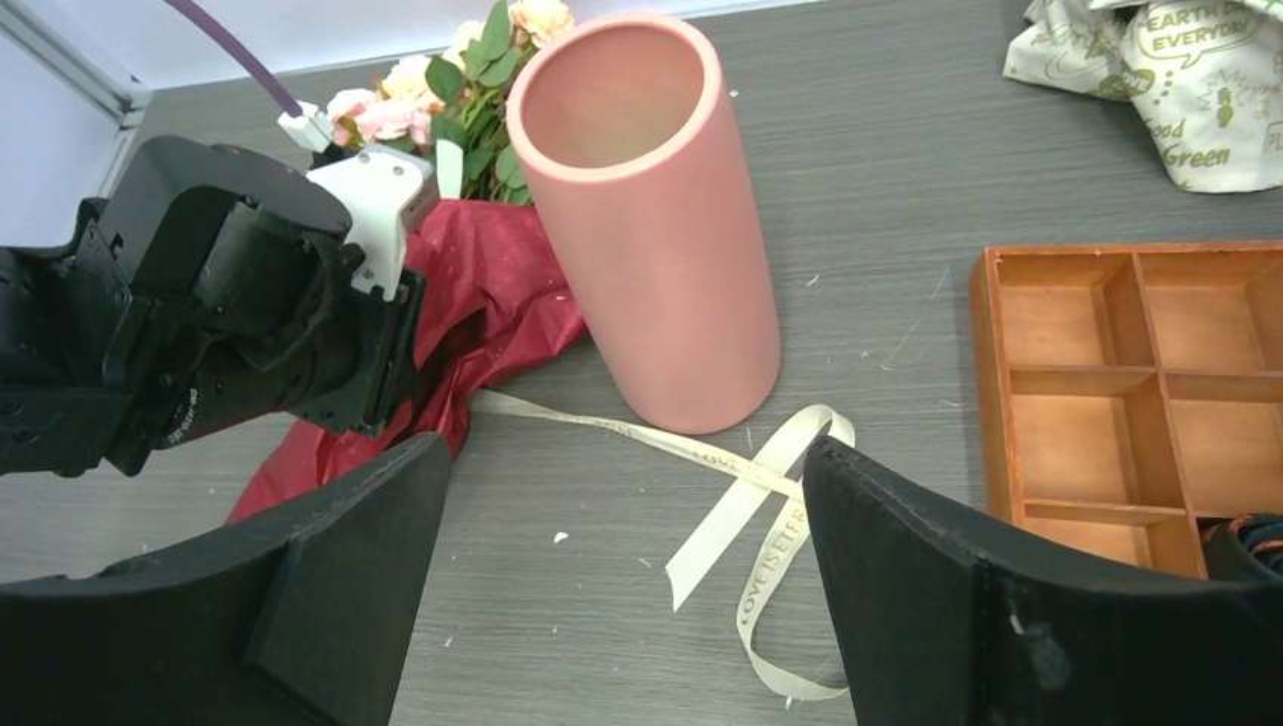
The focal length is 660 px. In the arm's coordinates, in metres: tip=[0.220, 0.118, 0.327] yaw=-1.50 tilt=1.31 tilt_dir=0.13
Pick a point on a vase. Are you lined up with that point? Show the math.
Vase: at (621, 114)
Going straight down, the gripper lands at: (734, 595)
Error right in the picture ~ -0.020 m
Error up in the picture ~ 0.193 m
Picture right, in the arm's axes = (cos(yaw), sin(yaw)) = (cos(-1.50), sin(-1.50)) = (0.071, -0.997)
Picture up, in the arm's axes = (-sin(yaw), cos(yaw)) = (0.997, 0.071)
Move = error right * picture right + error up * picture up = -0.020 * (0.071, -0.997) + 0.193 * (0.997, 0.071) = (0.191, 0.034) m
New position = tip + move = (0.220, 0.118) + (0.191, 0.034) = (0.411, 0.152) m
Length of the move = sqrt(0.191**2 + 0.034**2) = 0.194 m
Lined up (within 0.02 m)? 0.194 >= 0.02, so no
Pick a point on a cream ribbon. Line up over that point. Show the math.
Cream ribbon: at (760, 475)
Going straight down, the gripper lands at: (734, 595)
Error right in the picture ~ 0.024 m
Error up in the picture ~ 0.078 m
Picture right, in the arm's axes = (cos(yaw), sin(yaw)) = (cos(-1.50), sin(-1.50)) = (0.071, -0.997)
Picture up, in the arm's axes = (-sin(yaw), cos(yaw)) = (0.997, 0.071)
Move = error right * picture right + error up * picture up = 0.024 * (0.071, -0.997) + 0.078 * (0.997, 0.071) = (0.079, -0.018) m
New position = tip + move = (0.220, 0.118) + (0.079, -0.018) = (0.299, 0.100) m
Length of the move = sqrt(0.079**2 + (-0.018)**2) = 0.081 m
Lined up before the move (within 0.02 m)? 0.081 >= 0.02, so no
